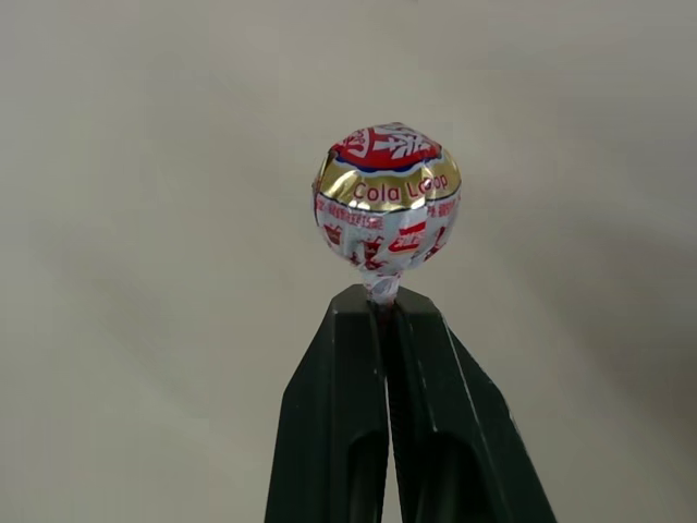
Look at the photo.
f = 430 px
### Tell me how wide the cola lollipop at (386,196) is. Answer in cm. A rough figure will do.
3 centimetres

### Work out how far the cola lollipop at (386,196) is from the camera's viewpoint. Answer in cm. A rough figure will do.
8 centimetres

